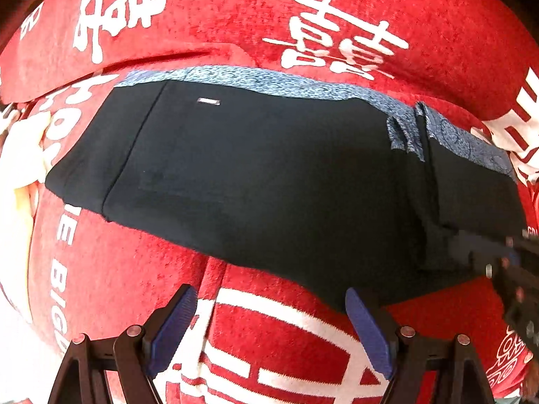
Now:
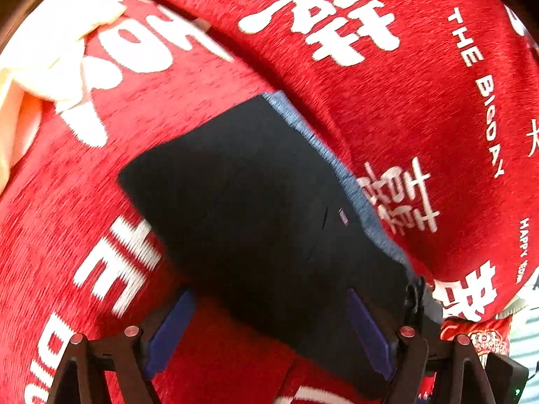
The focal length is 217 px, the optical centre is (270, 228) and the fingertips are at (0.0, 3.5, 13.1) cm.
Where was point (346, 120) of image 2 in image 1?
[208, 31]
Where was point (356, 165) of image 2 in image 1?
[264, 49]
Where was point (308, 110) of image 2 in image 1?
[181, 54]
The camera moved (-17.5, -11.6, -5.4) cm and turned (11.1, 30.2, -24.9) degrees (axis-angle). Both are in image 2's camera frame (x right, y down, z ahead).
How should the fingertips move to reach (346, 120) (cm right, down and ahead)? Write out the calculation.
Same point in image 1: (208, 31)
Lens distortion: large, but it mostly cancels out here
Without the rotation = (208, 31) rotated by (-11.1, -30.2, 24.9) degrees = (175, 36)
Parallax in x = 175 - 346 = -171 px
Pixels from centre = 175 - 270 = -95 px
Depth = (focal length * move right - pixels from centre * move ahead) / parallax = (217 * (-17.5) - (-95) * (-5.4)) / (-171) = (-3797.5 - 513) / (-171) = -4310.5 / (-171) = 25.2 cm
Right of the camera: about 10.2 cm
Down from the camera: about -14.5 cm
From the fingertips = (right, down, depth) - fingertips = (10.2, -14.5, 25.2) - (0.0, 3.5, 13.1) = (10.2, -18.0, 12.1) cm
Between the fingers? no
